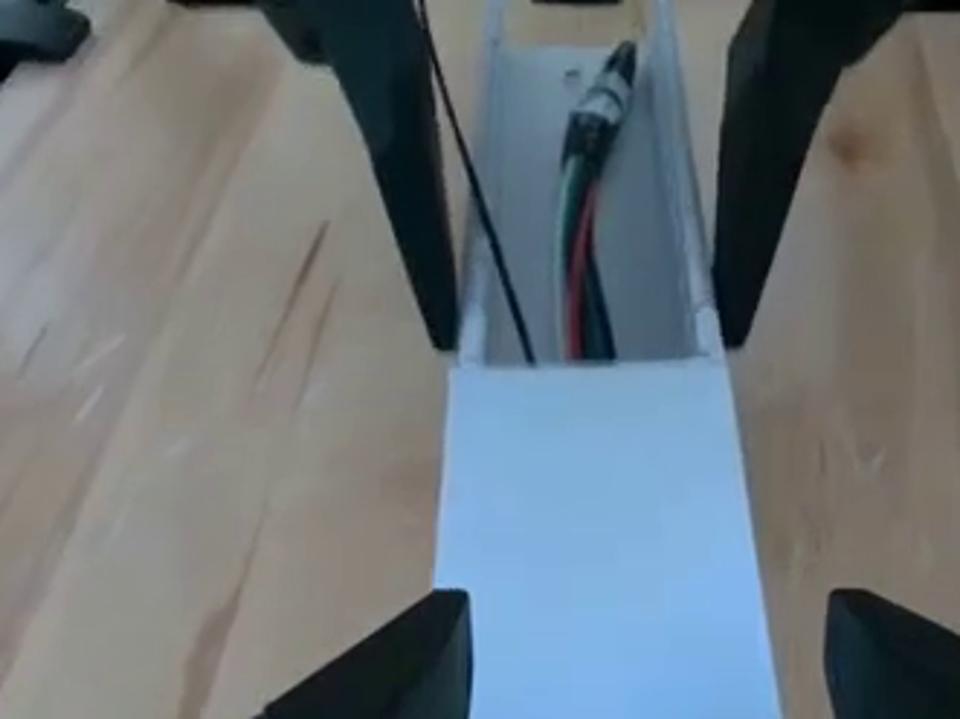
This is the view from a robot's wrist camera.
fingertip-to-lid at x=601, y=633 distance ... 3 centimeters
